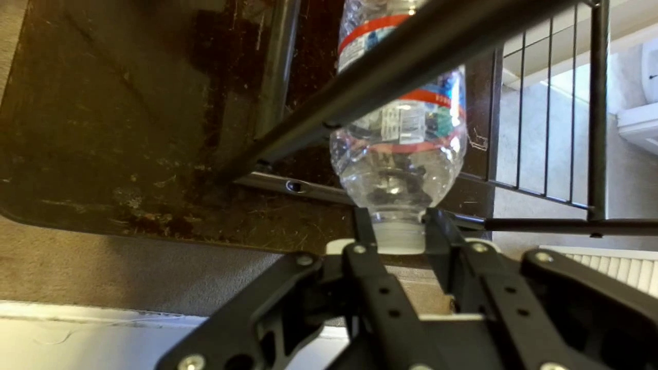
Report the depth value at the spot at (534, 147). A rough figure will do. Tell me briefly.

1.75 meters from the camera.

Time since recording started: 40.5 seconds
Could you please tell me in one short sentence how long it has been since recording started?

It has been 40.5 seconds since recording started.

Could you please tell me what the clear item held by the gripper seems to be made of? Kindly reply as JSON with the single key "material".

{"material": "plastic"}

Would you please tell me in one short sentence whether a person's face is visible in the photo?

No, there is no person's face visible in the photo.

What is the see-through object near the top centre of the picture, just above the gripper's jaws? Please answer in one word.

Bottle

